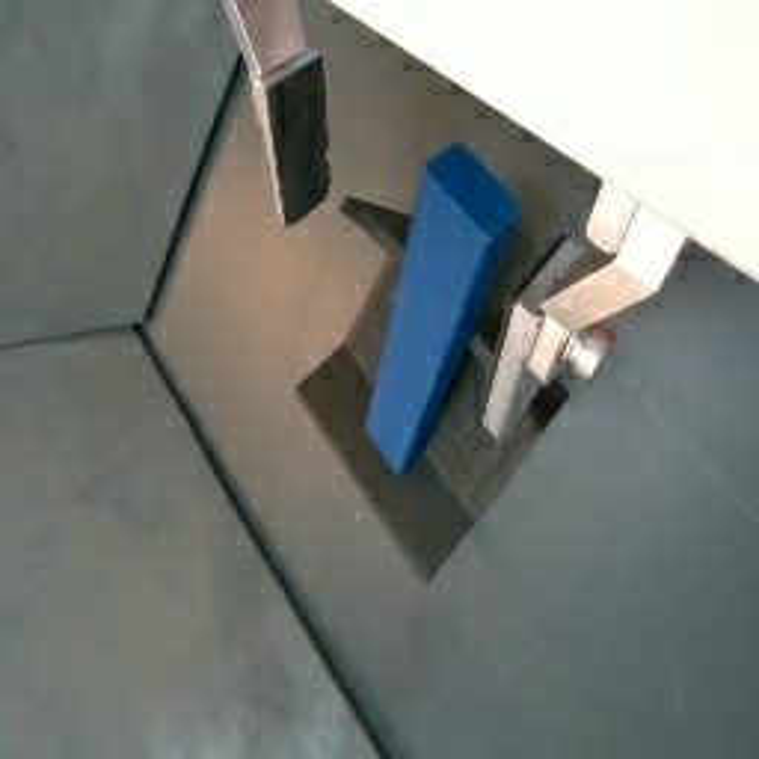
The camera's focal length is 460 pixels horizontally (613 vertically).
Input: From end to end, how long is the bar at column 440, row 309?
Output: 14.6 centimetres
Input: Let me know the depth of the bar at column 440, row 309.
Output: 18.4 centimetres
